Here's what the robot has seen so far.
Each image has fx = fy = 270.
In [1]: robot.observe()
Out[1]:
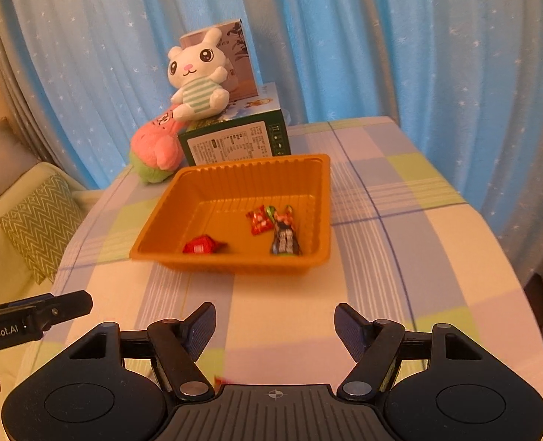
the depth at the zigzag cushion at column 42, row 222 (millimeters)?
934
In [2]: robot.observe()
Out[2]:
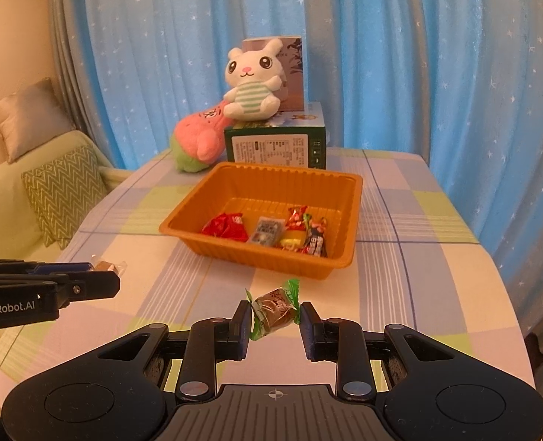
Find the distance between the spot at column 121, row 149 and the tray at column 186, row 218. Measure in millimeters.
1190
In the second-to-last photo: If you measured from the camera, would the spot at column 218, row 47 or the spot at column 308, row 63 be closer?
spot at column 218, row 47
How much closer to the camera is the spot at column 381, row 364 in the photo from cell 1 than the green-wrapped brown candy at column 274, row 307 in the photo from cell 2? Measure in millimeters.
76
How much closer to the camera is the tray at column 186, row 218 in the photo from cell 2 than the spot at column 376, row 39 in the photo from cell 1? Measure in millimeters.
110
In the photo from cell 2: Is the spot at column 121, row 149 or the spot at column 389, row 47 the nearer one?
spot at column 389, row 47
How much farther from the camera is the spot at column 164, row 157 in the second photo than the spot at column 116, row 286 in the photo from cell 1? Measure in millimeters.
394
